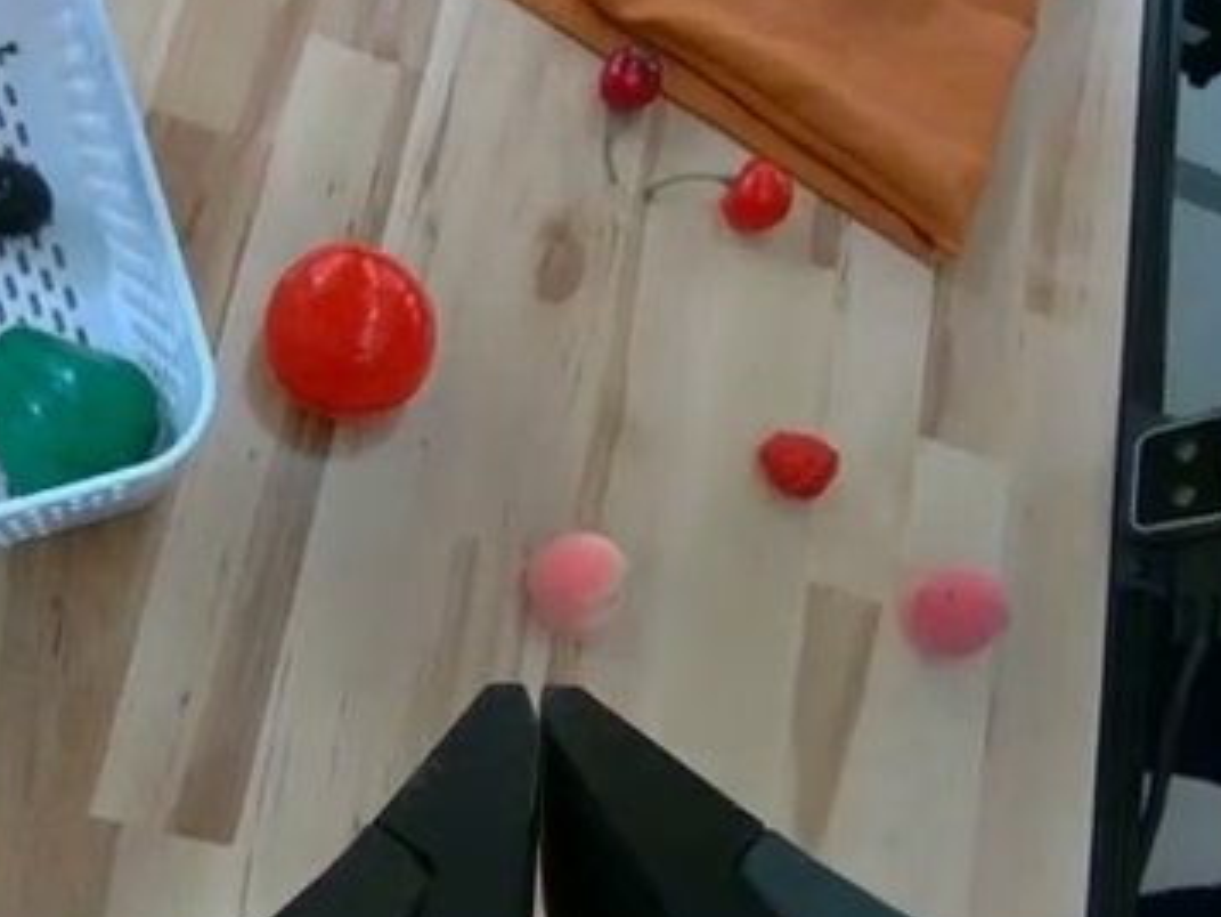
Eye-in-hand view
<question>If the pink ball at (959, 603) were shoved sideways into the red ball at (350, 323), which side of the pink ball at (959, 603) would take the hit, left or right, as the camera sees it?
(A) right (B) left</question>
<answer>(B) left</answer>
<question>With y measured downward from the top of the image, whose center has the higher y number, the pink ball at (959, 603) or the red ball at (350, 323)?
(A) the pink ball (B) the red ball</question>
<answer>(A) the pink ball</answer>
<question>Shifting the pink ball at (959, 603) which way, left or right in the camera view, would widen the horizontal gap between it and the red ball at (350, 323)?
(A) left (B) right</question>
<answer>(B) right</answer>
